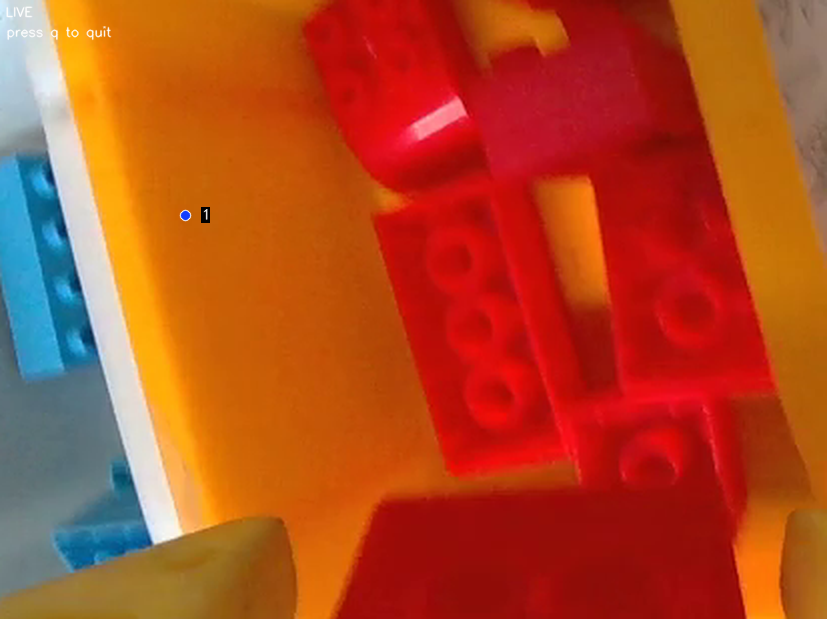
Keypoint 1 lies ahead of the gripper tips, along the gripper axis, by 68 mm.
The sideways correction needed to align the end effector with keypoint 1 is 66 mm left.
